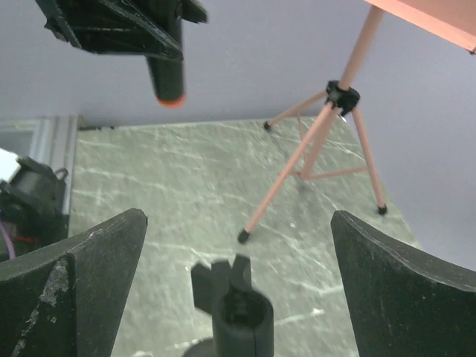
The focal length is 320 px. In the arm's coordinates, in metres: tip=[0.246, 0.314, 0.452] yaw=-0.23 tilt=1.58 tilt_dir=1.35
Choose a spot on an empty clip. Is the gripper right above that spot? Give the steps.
Empty clip: at (233, 298)
Spot straight below the gripper: (218, 304)
Gap right in the picture ≈ 0.012 m
Gap up in the picture ≈ 0.008 m
Picture right, in the arm's axes = (cos(yaw), sin(yaw)) = (cos(-0.23), sin(-0.23)) = (0.974, -0.228)
Picture up, in the arm's axes = (-sin(yaw), cos(yaw)) = (0.228, 0.974)
Move = gap right × picture right + gap up × picture up = 0.012 × (0.974, -0.228) + 0.008 × (0.228, 0.974) = (0.014, 0.005) m
New position = tip + move = (0.246, 0.314) + (0.014, 0.005) = (0.260, 0.319) m
Length of the move = √(0.014² + 0.005²) = 0.015 m
Lined up (within 0.02 m)? 0.015 < 0.02, so yes
